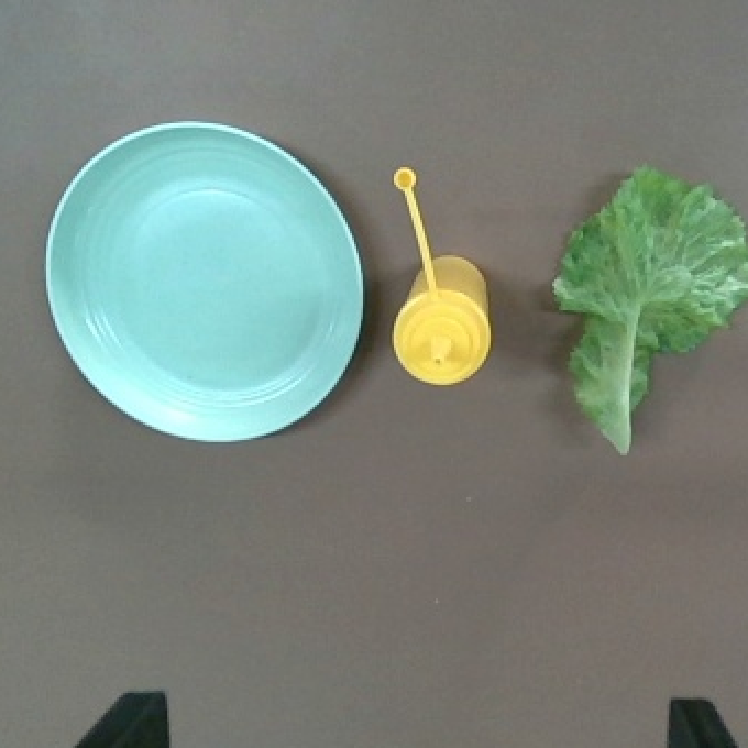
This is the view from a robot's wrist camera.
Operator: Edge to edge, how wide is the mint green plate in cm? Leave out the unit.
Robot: 19.7
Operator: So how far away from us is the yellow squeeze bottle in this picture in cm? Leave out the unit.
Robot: 40.6
